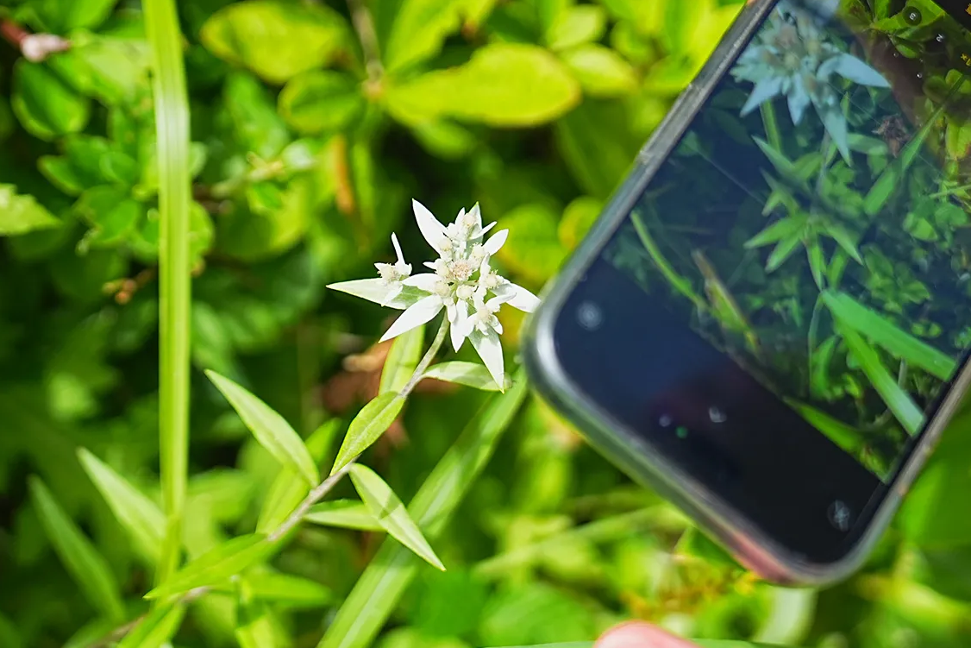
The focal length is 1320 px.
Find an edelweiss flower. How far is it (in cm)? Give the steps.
Pixel: (449, 286)
Opposite edges: (376, 264), (529, 312)
Size in the image = √((529 - 376)² + (312 - 264)²) = 160 px
Physical size ≈ 3.3 cm
Depth = focal length · physical size / size in the image = 1320 · 3.3 / 160 = 27.2 cm
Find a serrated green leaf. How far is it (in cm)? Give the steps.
Pixel: (277, 37)
Opposite edges: (201, 34), (347, 39)
Size in the image = √((347 - 201)² + (39 - 34)²) = 146 px
Physical size ≈ 4.0 cm
Depth = focal length · physical size / size in the image = 1320 · 4.0 / 146 = 36.2 cm
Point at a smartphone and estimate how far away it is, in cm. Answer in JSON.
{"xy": [837, 231], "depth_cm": 29.2}
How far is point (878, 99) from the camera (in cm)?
30.1
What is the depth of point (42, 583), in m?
0.415
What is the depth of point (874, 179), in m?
0.298
